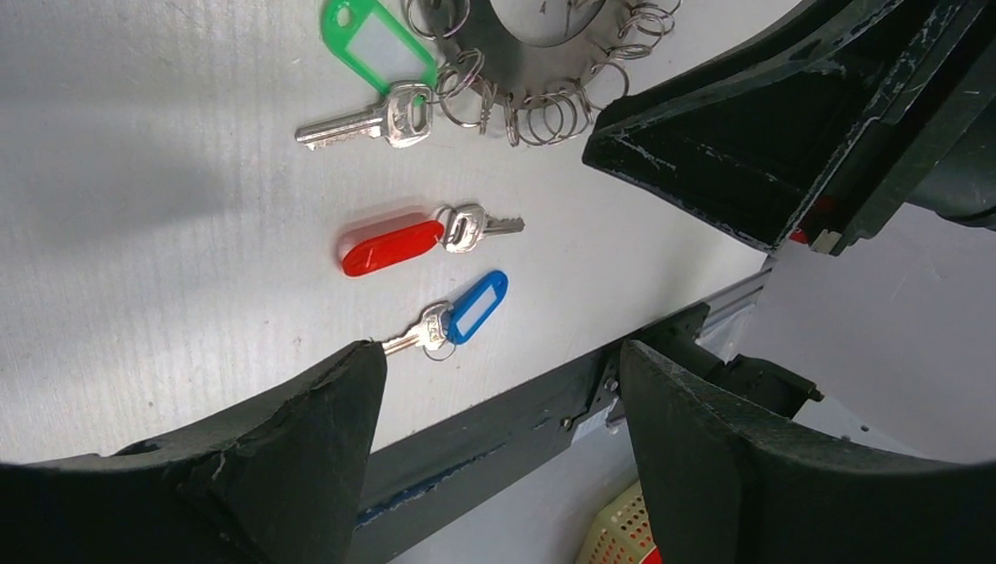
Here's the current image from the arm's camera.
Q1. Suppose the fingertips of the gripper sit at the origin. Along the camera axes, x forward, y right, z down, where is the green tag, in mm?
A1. (11, -42, -96)

